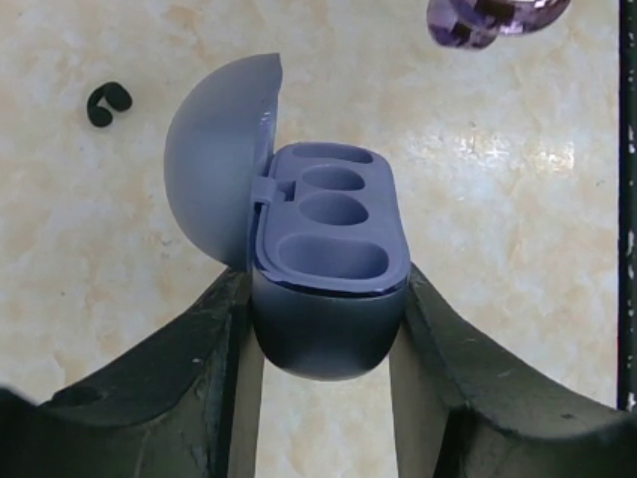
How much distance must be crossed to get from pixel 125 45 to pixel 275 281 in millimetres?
324

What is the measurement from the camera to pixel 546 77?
400 mm

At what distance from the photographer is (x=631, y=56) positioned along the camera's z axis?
40.5 cm

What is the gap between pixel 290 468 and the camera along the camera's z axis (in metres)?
0.356

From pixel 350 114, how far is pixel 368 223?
10.99 inches

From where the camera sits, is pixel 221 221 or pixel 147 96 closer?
pixel 221 221

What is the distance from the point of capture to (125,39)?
38.2 cm

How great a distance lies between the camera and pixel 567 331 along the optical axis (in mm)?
378

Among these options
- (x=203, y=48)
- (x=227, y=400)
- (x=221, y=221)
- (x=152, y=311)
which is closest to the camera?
(x=227, y=400)

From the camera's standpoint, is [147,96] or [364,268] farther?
[147,96]

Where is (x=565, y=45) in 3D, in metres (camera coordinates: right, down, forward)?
(0.157, -0.123, 0.404)

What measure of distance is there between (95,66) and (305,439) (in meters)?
0.245

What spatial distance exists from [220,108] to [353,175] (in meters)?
0.038

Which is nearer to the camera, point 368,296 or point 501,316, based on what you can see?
point 368,296

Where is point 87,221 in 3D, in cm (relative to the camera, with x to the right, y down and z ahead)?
(-13.0, -1.0, 36.6)

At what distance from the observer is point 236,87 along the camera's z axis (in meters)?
0.113

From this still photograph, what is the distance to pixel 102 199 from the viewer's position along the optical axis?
0.368m

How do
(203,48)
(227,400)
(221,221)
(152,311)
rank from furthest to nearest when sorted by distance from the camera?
(203,48) → (152,311) → (221,221) → (227,400)

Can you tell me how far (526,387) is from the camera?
0.260 feet

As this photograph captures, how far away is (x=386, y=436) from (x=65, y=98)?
265mm

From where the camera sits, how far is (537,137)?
39.4 cm

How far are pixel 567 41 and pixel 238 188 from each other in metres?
0.368

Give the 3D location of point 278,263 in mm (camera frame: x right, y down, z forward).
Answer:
(-6, 4, 105)
